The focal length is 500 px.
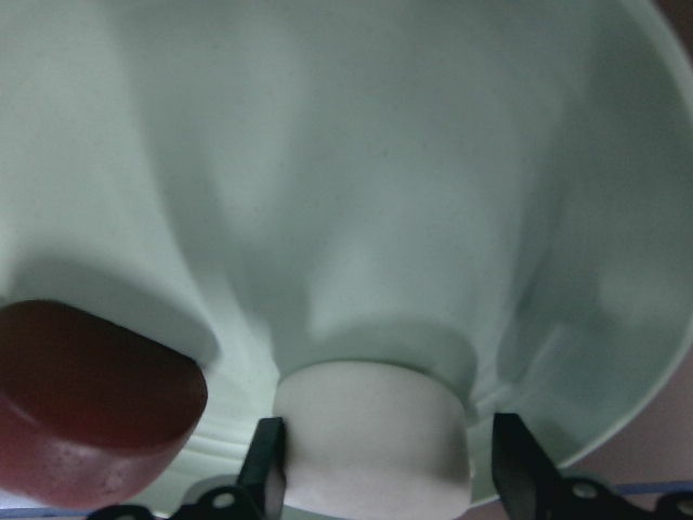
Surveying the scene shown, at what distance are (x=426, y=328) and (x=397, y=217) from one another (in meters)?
0.04

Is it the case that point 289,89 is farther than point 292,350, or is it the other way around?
point 292,350

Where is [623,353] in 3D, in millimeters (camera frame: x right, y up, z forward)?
(69, -23, 127)

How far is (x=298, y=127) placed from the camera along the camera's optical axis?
0.10 m

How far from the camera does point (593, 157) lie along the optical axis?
10.2 cm

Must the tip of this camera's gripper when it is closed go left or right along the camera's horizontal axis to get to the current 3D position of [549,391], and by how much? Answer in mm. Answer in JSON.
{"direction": "right", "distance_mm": 46}

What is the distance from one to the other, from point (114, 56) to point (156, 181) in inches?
1.10

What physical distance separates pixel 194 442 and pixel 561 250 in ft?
0.44

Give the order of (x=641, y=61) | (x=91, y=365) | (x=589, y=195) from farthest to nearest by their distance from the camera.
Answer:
1. (x=91, y=365)
2. (x=589, y=195)
3. (x=641, y=61)

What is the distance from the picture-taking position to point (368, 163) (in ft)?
0.36

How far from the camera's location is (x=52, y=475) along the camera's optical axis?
121 millimetres

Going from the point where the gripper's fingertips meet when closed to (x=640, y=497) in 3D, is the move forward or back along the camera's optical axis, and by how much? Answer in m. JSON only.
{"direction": "forward", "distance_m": 0.060}

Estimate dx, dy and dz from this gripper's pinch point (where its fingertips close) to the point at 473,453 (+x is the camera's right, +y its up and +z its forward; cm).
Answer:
(2.9, -0.6, 0.7)

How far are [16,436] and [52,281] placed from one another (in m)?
0.04

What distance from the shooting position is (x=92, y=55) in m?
0.10

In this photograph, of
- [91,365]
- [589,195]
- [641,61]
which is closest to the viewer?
[641,61]

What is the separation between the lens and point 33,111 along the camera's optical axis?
0.10m

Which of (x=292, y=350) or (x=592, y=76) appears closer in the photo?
(x=592, y=76)

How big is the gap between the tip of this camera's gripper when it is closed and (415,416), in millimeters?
26

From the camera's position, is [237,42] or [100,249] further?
[100,249]

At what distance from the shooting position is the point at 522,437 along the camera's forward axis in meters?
0.14

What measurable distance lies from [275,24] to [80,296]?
0.09m

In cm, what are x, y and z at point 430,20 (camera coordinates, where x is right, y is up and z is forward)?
(1.4, 4.3, 8.9)

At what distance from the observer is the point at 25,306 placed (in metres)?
0.13

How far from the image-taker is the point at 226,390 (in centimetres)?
16.2

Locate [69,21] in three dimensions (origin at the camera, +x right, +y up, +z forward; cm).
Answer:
(-5.1, 4.4, 9.1)
